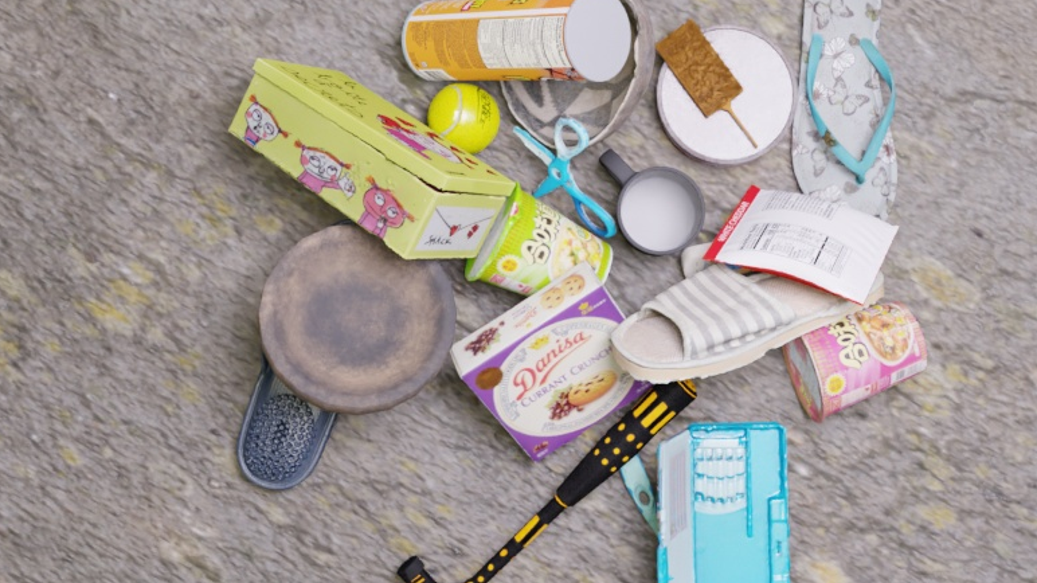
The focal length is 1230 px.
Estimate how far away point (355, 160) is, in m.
1.027
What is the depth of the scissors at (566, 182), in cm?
111.0
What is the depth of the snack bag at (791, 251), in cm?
109.7
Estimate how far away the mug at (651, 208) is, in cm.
112.4
